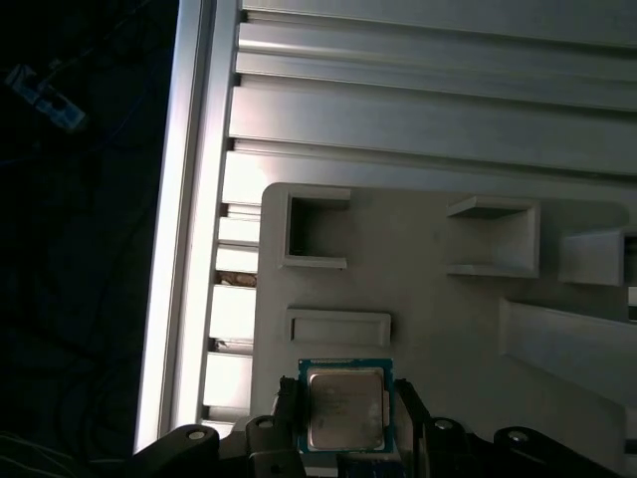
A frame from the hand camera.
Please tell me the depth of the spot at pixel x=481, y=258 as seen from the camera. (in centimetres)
22.8

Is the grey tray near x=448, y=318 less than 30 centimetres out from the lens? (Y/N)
Y.

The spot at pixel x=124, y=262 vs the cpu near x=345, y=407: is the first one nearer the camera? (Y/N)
N.

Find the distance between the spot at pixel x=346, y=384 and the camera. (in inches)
6.0

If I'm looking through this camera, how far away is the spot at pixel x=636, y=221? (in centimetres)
23.8

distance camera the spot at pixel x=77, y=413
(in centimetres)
104.6

